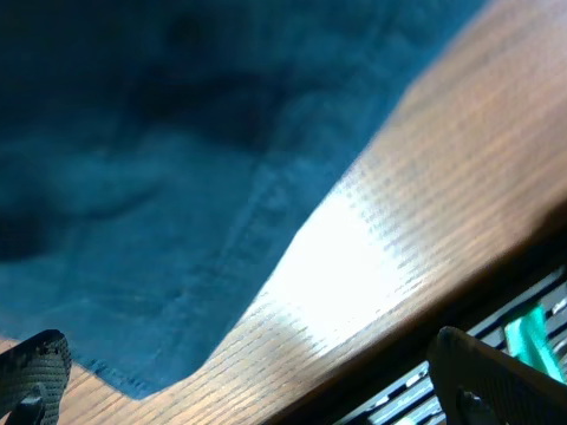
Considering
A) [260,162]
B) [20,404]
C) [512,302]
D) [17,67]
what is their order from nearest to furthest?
1. [20,404]
2. [17,67]
3. [260,162]
4. [512,302]

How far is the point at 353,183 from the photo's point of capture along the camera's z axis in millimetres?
165

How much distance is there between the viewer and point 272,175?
0.148 meters

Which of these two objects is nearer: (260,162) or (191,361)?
(260,162)

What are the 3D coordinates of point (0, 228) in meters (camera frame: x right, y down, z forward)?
(-0.098, 0.006, 0.125)

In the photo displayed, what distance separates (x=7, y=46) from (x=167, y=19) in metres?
0.047

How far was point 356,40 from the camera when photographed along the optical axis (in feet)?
0.453

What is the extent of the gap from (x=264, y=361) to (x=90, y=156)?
13.0 cm

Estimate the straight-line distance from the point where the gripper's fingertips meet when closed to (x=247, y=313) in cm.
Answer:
8.4

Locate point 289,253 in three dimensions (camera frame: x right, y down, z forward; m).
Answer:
(0.002, 0.018, 0.170)

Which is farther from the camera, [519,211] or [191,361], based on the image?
[519,211]

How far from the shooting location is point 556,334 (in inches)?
9.25

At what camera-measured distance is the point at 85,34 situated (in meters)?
0.110

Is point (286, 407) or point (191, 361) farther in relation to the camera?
point (286, 407)

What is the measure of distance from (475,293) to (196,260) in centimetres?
16.0

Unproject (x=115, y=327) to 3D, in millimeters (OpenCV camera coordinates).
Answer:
(-68, 47, 149)

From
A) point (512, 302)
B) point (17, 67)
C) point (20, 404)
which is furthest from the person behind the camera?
point (512, 302)

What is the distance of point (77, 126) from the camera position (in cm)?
12.0

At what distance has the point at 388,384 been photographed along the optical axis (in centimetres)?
20.9

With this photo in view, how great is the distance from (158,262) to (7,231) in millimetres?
53

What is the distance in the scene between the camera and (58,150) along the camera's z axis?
0.121m

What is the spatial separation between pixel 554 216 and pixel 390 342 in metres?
0.110

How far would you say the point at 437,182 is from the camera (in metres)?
0.180

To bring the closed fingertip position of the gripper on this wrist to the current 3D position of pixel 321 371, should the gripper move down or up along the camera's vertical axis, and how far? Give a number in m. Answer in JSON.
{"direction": "down", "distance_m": 0.053}

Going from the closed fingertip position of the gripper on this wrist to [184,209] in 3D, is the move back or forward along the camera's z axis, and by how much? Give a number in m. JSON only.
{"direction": "forward", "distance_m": 0.046}

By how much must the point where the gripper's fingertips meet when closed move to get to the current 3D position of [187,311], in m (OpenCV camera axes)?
(-0.031, 0.007, 0.060)

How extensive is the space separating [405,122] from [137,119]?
0.345 feet
